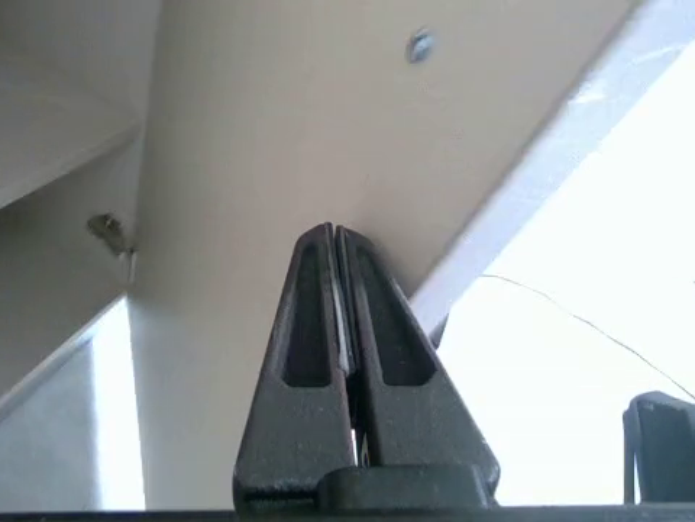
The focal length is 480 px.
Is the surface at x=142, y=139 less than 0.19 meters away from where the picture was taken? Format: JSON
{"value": false}

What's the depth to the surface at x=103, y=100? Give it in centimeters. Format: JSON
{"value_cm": 40.0}

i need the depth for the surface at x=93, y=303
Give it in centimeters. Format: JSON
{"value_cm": 50.0}

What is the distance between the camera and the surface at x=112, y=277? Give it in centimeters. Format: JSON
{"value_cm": 53.7}

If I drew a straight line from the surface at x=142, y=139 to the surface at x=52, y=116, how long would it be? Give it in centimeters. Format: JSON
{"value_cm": 7.3}

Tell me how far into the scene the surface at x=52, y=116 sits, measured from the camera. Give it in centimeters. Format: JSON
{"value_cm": 36.4}

